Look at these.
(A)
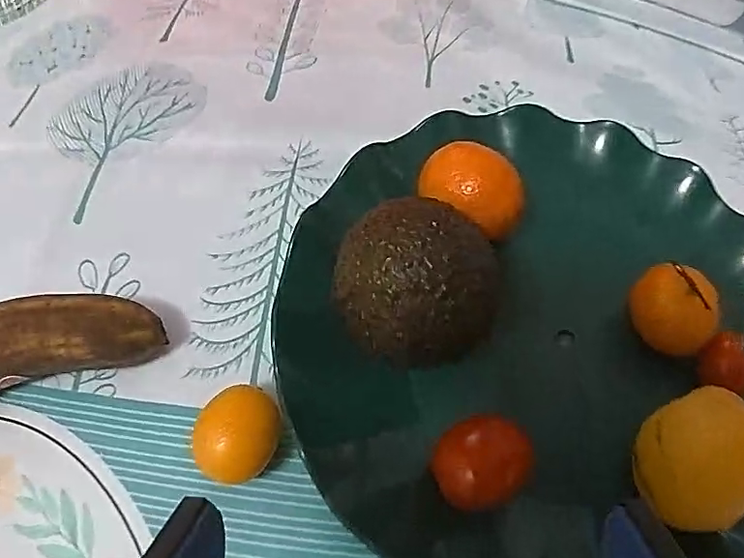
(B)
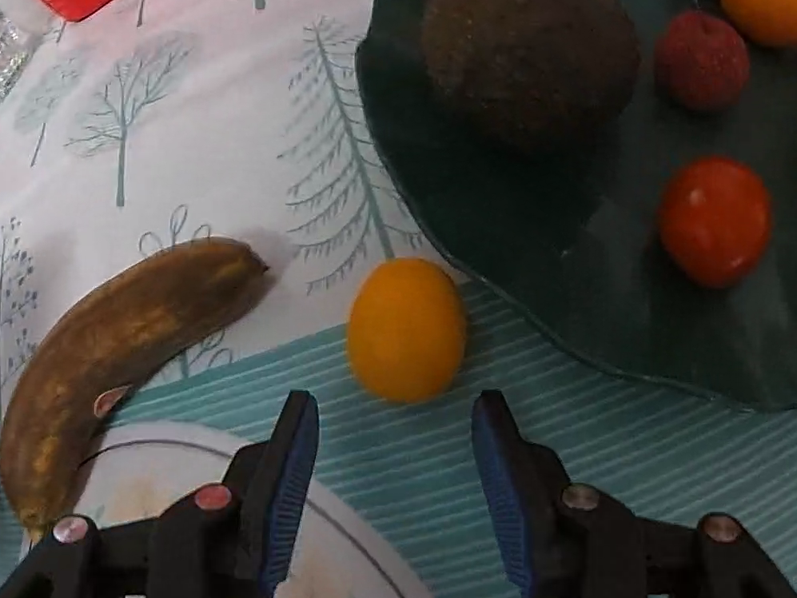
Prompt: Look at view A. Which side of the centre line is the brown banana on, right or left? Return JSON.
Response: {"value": "left"}

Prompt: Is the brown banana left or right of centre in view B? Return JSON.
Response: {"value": "left"}

